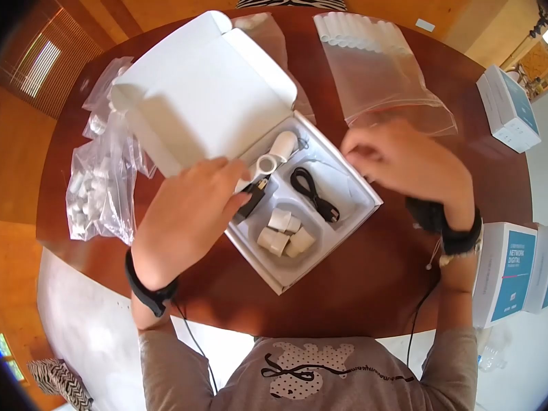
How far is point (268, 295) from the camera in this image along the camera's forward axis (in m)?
0.307

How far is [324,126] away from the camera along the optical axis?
12.14 inches

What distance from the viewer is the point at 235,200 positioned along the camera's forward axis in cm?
20.0

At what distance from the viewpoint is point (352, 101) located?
0.266 m

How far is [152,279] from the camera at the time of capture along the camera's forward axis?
13.2cm

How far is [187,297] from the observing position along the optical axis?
30.1cm

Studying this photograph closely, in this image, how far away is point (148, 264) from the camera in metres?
0.130

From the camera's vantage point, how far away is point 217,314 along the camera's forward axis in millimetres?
303

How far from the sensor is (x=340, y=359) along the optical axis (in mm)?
204
